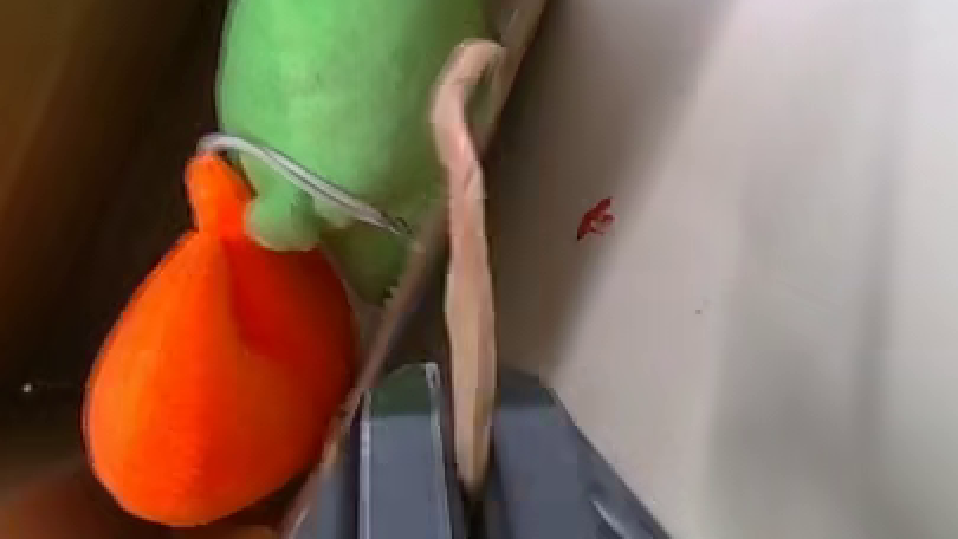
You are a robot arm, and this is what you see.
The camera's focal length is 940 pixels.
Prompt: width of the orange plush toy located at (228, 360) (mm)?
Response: About 49 millimeters

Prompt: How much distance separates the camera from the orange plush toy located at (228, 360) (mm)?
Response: About 187 millimeters

